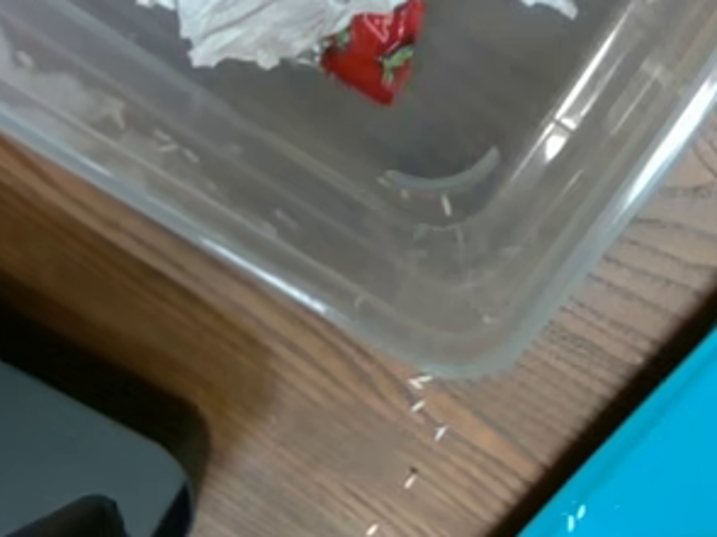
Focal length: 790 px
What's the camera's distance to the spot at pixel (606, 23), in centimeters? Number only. 25.3
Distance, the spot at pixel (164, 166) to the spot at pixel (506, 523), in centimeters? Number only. 18.4
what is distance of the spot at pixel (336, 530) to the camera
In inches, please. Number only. 12.5
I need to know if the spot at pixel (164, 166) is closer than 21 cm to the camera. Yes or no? no
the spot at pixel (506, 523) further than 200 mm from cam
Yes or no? yes
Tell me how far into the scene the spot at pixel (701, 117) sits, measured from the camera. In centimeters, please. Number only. 16.0
